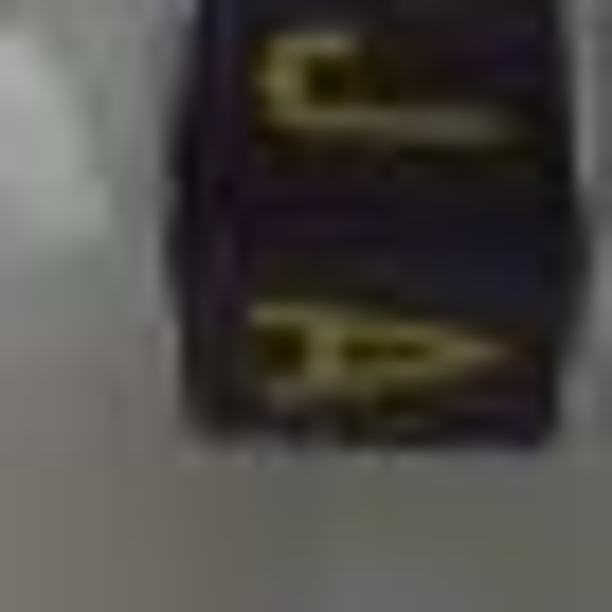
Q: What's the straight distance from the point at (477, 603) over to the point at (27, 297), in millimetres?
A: Around 63 mm.
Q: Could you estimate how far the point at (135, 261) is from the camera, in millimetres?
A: Around 221 mm.
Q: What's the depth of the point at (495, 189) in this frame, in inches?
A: Around 6.8 in.
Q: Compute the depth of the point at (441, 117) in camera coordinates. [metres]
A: Around 0.176 m.
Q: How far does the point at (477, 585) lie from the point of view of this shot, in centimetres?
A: Around 19.5 cm.
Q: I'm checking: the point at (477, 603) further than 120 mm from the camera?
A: Yes.
